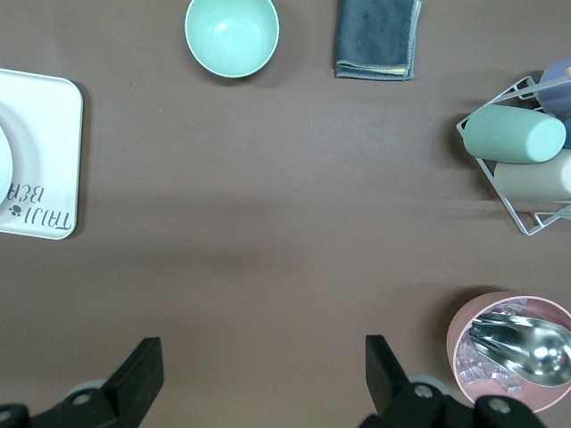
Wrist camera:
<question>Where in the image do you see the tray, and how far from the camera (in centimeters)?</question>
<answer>x=45, y=152, 56.7 cm</answer>
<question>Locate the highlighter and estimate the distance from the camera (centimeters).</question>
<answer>can't see any highlighter</answer>
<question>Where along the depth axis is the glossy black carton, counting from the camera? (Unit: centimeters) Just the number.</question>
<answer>not in frame</answer>
